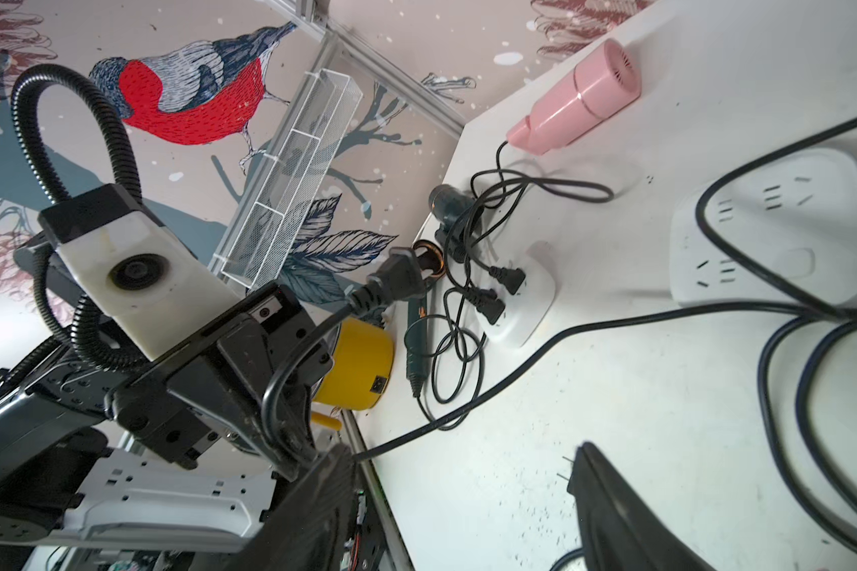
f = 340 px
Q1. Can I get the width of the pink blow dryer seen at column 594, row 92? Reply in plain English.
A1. To grasp the pink blow dryer seen at column 594, row 92, the gripper must open about 6.4 centimeters.

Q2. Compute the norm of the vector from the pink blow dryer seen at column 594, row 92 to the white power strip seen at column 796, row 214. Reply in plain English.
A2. In the real scene, the pink blow dryer seen at column 594, row 92 and the white power strip seen at column 796, row 214 are separated by 23.4 centimeters, point to point.

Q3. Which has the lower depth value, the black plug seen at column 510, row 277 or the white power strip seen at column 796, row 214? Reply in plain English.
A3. From the camera's viewpoint, the closer of the black plug seen at column 510, row 277 and the white power strip seen at column 796, row 214 is the white power strip.

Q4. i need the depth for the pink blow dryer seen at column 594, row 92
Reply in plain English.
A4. The estimated depth of the pink blow dryer seen at column 594, row 92 from the camera is 37.0 centimeters.

